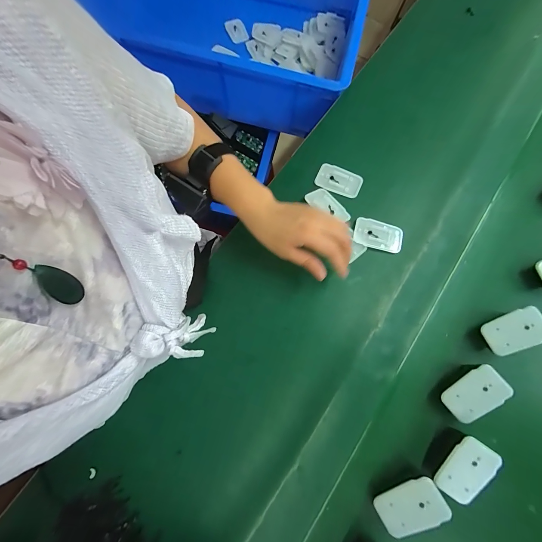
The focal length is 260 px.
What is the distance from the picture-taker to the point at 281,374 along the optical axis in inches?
14.00

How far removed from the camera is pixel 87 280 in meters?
0.17

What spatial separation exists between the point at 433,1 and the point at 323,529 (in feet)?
2.86

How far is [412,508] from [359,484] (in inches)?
2.28

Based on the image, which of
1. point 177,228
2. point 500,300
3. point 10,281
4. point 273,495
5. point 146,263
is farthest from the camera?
point 500,300

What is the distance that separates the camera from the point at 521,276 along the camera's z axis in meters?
0.37

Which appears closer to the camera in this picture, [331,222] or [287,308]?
[331,222]

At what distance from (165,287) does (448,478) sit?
361 mm

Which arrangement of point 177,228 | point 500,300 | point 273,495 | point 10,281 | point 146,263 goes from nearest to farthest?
point 10,281 → point 146,263 → point 177,228 → point 273,495 → point 500,300

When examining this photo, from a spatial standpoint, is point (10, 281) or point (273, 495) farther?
point (273, 495)

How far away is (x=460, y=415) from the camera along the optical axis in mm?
307

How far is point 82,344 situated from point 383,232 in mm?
374

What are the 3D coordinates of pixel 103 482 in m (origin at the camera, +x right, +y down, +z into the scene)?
(-0.199, 0.250, 0.308)

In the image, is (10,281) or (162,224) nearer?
(10,281)

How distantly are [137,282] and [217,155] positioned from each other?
0.21 metres

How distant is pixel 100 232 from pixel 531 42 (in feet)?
2.37

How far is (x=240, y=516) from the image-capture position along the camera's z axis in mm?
297

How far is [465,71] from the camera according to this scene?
15.87 inches

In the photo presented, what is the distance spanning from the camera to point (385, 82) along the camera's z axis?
1.430 ft

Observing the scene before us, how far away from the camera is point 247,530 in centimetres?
29.1

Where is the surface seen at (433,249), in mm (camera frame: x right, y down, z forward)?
(238, -32, 381)

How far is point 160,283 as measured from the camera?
207mm

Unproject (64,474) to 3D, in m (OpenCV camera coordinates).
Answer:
(-0.244, 0.240, 0.307)
